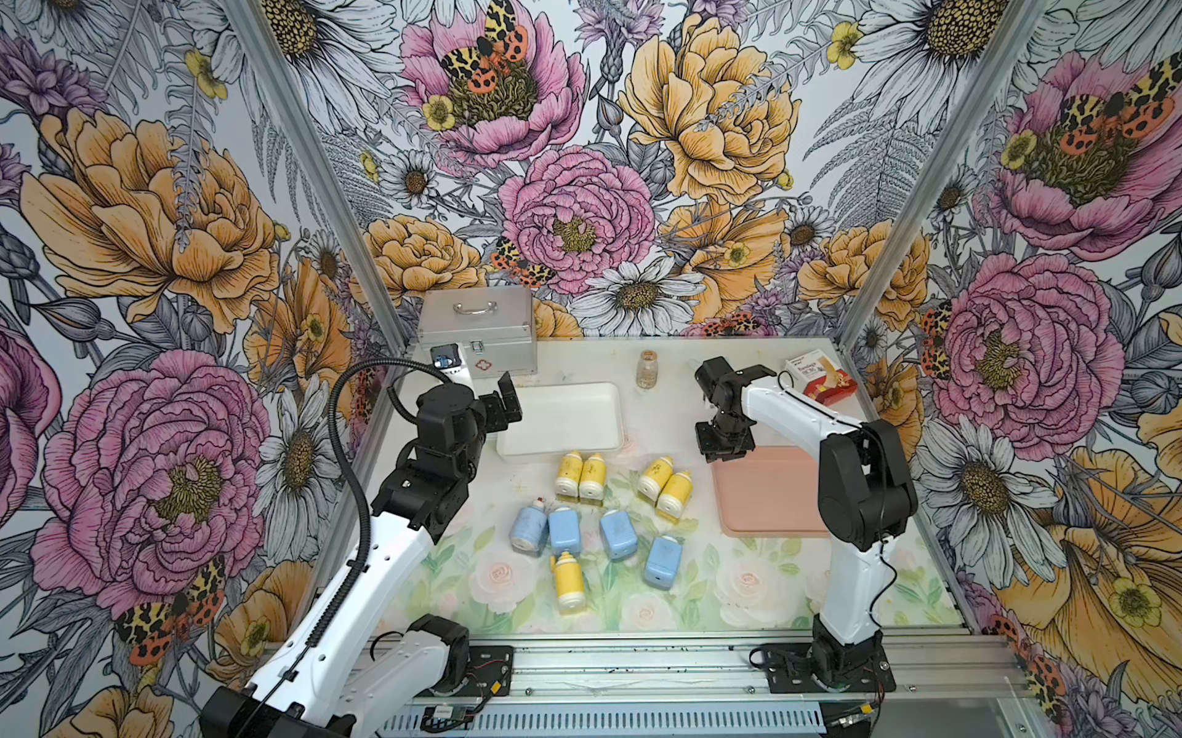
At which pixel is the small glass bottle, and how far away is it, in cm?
(647, 369), 111.6 cm
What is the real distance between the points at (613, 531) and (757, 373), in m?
0.369
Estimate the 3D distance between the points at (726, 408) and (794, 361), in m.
0.467
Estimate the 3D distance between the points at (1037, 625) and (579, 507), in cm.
76.9
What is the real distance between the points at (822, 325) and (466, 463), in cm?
104.6
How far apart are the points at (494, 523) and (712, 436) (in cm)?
45.4
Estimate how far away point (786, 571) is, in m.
0.861
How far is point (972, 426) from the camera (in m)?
0.854
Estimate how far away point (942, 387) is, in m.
0.928
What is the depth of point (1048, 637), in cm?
71.5
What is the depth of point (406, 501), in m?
0.513
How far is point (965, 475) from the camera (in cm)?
87.2
